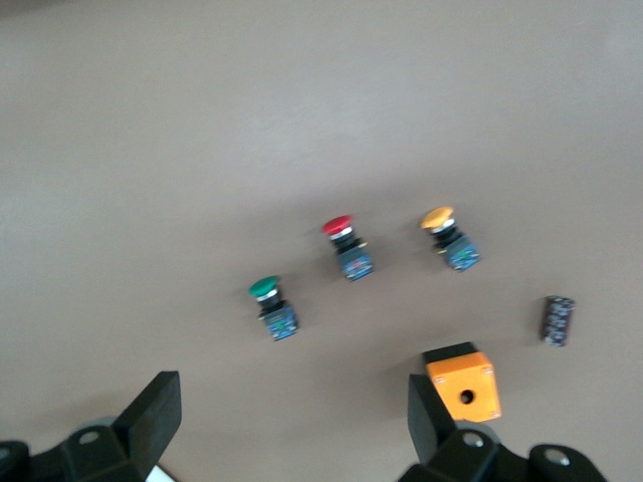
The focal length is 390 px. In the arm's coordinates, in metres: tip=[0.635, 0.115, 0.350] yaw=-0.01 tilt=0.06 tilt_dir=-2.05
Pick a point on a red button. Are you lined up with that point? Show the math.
Red button: at (340, 223)
Spot straight below the gripper: (320, 242)
Error right in the image ~ 0.025 m
Error up in the image ~ 0.028 m
Image right, in the arm's axes = (cos(yaw), sin(yaw)) = (cos(-0.01), sin(-0.01)) = (1.000, -0.010)
Image up, in the arm's axes = (-sin(yaw), cos(yaw)) = (0.010, 1.000)
Move = error right * image right + error up * image up = 0.025 * (1.000, -0.010) + 0.028 * (0.010, 1.000) = (0.025, 0.028) m
Goal = tip + move = (0.635, 0.115) + (0.025, 0.028) = (0.660, 0.143) m
Length of the move = sqrt(0.025**2 + 0.028**2) = 0.038 m
Lined up (within 0.02 m)? 0.038 >= 0.02, so no
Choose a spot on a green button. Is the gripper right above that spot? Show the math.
Green button: at (264, 285)
Spot straight below the gripper: (320, 242)
Error right in the image ~ -0.072 m
Error up in the image ~ -0.052 m
Image right, in the arm's axes = (cos(yaw), sin(yaw)) = (cos(-0.01), sin(-0.01)) = (1.000, -0.010)
Image up, in the arm's axes = (-sin(yaw), cos(yaw)) = (0.010, 1.000)
Move = error right * image right + error up * image up = -0.072 * (1.000, -0.010) + (-0.052) * (0.010, 1.000) = (-0.073, -0.051) m
Goal = tip + move = (0.635, 0.115) + (-0.073, -0.051) = (0.562, 0.064) m
Length of the move = sqrt((-0.073)**2 + (-0.051)**2) = 0.089 m
Lined up (within 0.02 m)? 0.089 >= 0.02, so no
